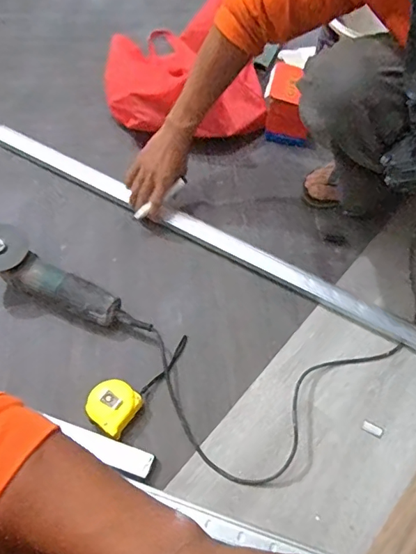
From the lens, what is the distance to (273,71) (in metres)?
1.069

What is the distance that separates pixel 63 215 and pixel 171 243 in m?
0.234

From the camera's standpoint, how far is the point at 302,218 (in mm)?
997

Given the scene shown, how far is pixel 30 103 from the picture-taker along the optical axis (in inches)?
49.45

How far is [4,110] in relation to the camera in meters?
1.228

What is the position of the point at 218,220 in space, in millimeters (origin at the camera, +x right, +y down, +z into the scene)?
(24, -110, 986)

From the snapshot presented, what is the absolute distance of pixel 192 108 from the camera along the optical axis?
0.862 m

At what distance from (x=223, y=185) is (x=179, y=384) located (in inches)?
17.43

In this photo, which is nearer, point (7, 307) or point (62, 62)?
point (7, 307)

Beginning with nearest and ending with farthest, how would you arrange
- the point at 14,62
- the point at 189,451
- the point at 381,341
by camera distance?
1. the point at 189,451
2. the point at 381,341
3. the point at 14,62

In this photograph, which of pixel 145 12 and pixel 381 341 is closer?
pixel 381 341

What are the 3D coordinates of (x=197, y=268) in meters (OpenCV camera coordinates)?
(-0.019, -0.012, 0.937)

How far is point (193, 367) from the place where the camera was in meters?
0.820

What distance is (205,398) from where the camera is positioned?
0.787 metres

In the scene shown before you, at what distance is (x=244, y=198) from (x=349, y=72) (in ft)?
1.261

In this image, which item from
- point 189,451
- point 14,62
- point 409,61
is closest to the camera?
point 409,61

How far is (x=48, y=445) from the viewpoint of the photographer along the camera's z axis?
1.036ft

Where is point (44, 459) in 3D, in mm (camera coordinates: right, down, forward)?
(-109, 122, 307)

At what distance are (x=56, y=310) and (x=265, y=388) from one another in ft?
1.303

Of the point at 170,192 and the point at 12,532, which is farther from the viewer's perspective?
the point at 170,192

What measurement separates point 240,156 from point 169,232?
0.859 feet

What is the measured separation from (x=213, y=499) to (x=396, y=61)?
67.0cm

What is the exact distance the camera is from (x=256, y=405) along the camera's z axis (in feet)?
2.554
